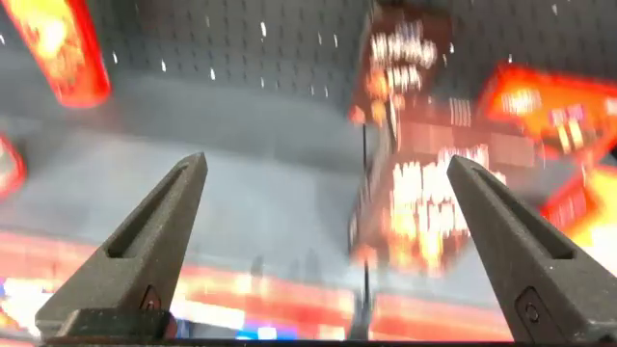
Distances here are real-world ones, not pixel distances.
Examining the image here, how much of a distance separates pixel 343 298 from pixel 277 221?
9.8 cm

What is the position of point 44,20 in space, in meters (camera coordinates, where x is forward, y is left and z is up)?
(0.342, 0.287, 0.168)

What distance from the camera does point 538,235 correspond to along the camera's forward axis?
0.273 ft

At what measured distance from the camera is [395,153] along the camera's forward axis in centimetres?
20.5

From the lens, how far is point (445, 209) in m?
0.221

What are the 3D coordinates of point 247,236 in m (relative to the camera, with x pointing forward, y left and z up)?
(0.300, 0.057, -0.060)

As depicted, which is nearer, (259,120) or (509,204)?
(509,204)

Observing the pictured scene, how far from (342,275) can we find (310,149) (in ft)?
0.562

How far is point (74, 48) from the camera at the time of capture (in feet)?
1.207

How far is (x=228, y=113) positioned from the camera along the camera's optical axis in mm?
433

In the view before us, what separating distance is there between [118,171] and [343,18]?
324mm

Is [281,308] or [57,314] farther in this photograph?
[281,308]

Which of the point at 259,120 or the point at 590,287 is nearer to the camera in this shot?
the point at 590,287

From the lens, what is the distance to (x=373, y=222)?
9.34 inches

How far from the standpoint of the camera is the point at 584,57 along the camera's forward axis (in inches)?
15.65

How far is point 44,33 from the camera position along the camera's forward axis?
34.9 cm

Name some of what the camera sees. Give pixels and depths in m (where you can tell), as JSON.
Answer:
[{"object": "orange box", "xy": [549, 106]}, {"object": "brown box", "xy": [423, 193], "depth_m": 0.216}]

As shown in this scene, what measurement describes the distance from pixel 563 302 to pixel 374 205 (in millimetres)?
161
